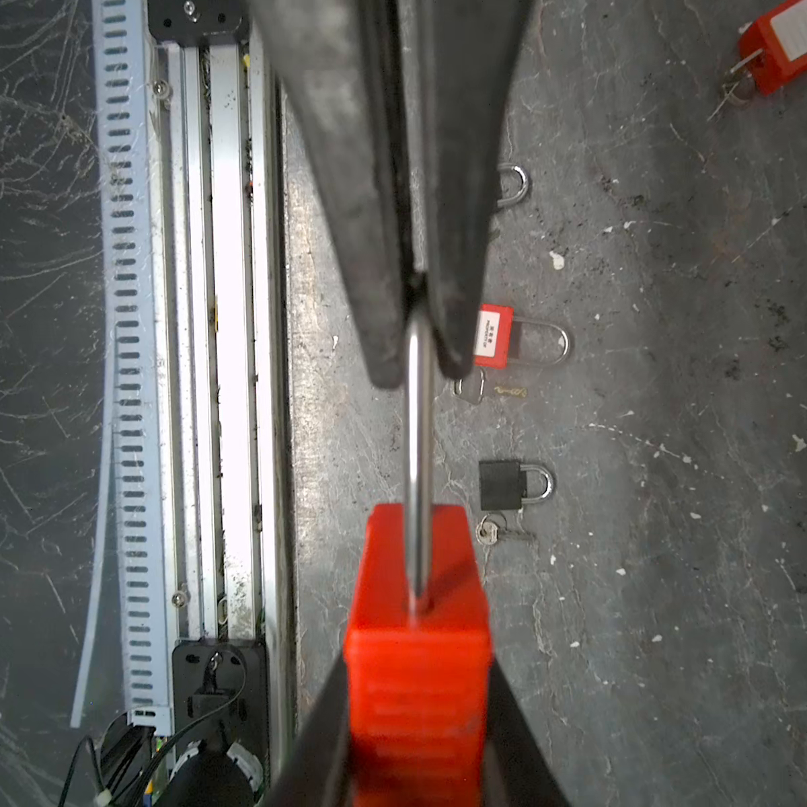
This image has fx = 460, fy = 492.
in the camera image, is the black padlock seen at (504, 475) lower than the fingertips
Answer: No.
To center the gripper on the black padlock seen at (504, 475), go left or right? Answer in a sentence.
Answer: Aligning the TCP with the black padlock seen at (504, 475) requires a shift to the right.
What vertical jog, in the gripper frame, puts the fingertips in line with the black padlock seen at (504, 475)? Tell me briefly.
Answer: Go 94 mm down.
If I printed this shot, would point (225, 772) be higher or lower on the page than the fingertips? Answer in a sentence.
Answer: In the shot, point (225, 772) appears lower than the fingertips.
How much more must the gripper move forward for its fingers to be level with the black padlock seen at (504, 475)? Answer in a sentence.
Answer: The axial distance from the jaws to the black padlock seen at (504, 475) is 196 mm.
